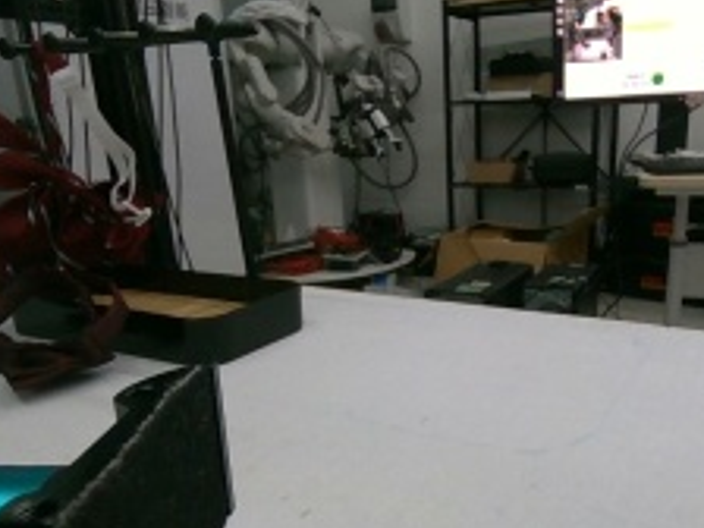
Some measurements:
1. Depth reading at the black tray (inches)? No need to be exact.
As far as I can tell, the black tray is 16 inches from the camera.
